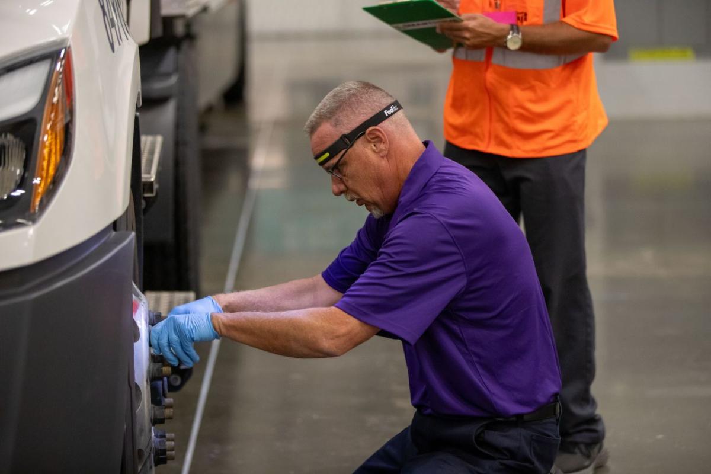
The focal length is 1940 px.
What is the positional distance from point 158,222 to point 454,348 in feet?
10.6

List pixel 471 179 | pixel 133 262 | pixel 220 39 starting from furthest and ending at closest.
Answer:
pixel 220 39 → pixel 471 179 → pixel 133 262

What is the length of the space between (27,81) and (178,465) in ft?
10.3

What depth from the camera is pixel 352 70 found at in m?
26.1

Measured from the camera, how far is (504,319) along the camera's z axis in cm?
445

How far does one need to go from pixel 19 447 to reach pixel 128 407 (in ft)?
1.78

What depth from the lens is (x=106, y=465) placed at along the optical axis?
3.58 metres

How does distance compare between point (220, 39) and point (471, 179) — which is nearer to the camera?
point (471, 179)

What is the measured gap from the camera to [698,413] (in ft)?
23.3

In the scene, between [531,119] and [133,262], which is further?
[531,119]

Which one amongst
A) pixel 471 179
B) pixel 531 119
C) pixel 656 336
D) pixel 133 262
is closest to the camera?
pixel 133 262

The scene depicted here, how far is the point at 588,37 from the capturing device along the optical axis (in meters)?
5.93

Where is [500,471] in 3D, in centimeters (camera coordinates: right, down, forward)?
(33, 54, 447)

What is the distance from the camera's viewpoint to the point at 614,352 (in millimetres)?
8305

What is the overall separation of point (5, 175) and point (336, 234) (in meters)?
8.76

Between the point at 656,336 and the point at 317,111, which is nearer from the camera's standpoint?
the point at 317,111

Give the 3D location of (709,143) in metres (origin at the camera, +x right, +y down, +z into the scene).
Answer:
(3.05, -0.81, 16.77)

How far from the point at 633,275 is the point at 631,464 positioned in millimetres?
4027

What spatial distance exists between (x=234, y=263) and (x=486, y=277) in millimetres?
6736

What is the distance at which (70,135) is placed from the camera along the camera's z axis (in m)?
3.38

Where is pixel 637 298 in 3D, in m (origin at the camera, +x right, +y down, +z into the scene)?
(1.40, 0.30, 9.62)

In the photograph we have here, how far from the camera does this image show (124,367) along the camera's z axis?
355cm

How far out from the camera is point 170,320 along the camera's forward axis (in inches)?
175
